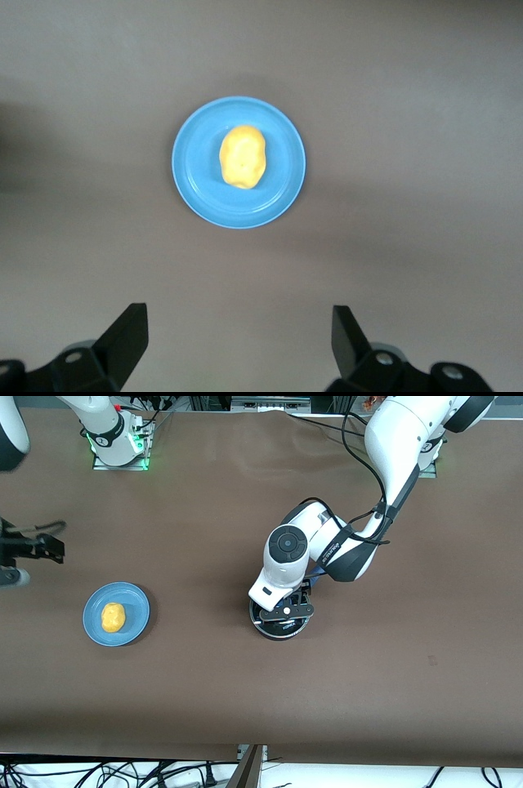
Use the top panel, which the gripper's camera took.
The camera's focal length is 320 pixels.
Input: What's the depth of the plate @ <196, 178> in this frame?
Output: ~48.9 cm
Input: How far is the surface at <247, 44> from where the picture was taken?
Output: ~45.5 cm
Input: I need the actual distance from the plate @ <196, 178> to the potato @ <243, 156>, not the on-screen one.
Output: ~9.5 cm
Input: Range to the surface at <151, 28>?
Output: ~44.4 cm
Input: Which of the surface at <425, 286> or the potato @ <243, 156> is the shorter distance from the camera?
Output: the potato @ <243, 156>
Input: From the camera, how far is the surface at <411, 56>?
Output: ~46.8 cm
Input: Length of the straight line joining the surface at <425, 286> and the surface at <205, 29>?
Output: ~55.8 cm
Input: Find the distance between the surface at <411, 56> and the surface at <151, 28>.
Output: ~38.1 cm
